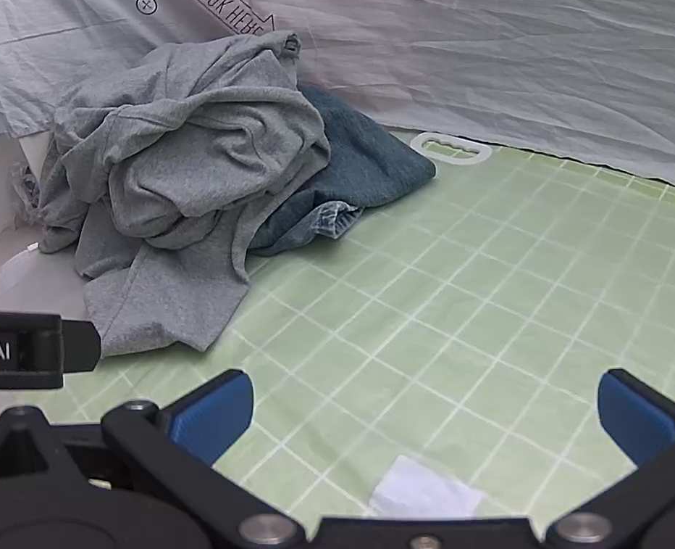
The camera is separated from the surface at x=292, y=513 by 12.0 inches.
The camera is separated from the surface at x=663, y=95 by 18.3 inches.
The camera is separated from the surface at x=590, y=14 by 18.6 inches.
